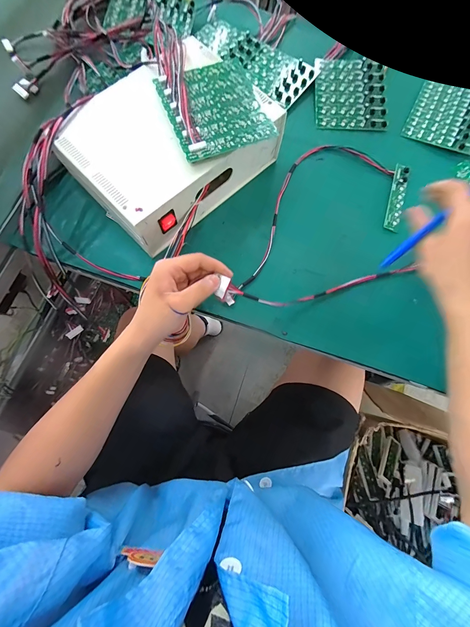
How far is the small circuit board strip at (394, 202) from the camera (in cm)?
42.6
